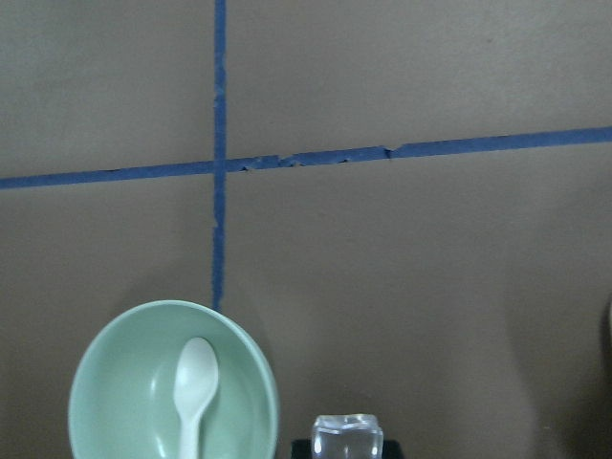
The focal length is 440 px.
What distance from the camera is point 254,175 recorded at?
33.8 centimetres

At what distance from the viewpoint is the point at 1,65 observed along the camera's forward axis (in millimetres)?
415

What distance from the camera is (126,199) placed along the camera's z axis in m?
0.361

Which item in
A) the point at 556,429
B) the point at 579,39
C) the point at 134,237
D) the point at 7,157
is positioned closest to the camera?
the point at 556,429

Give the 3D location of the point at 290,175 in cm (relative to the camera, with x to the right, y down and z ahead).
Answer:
(-1.3, -3.9, 33.1)

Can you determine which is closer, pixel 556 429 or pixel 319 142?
pixel 556 429

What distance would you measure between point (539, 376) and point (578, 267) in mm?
72

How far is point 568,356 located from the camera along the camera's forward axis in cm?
27.2

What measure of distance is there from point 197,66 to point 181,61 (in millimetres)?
16

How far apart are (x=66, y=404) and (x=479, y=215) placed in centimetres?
34.1

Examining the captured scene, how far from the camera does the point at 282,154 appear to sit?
1.099 feet

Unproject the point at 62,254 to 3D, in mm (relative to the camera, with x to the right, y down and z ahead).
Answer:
(-203, 22, 367)

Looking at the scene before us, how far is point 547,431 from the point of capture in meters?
0.268

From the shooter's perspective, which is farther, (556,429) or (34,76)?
(34,76)

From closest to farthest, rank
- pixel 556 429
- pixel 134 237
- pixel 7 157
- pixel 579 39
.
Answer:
pixel 556 429
pixel 579 39
pixel 134 237
pixel 7 157

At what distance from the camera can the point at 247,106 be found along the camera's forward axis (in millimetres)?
348

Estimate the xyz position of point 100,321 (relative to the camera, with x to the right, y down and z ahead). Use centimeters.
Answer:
(-16.3, 7.4, 34.9)

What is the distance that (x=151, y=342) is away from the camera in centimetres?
30.8

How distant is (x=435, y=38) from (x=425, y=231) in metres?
0.142

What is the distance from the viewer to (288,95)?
1.119 feet

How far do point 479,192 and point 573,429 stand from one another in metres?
0.155

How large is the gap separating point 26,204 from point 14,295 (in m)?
0.079

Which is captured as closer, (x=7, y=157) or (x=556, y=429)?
(x=556, y=429)
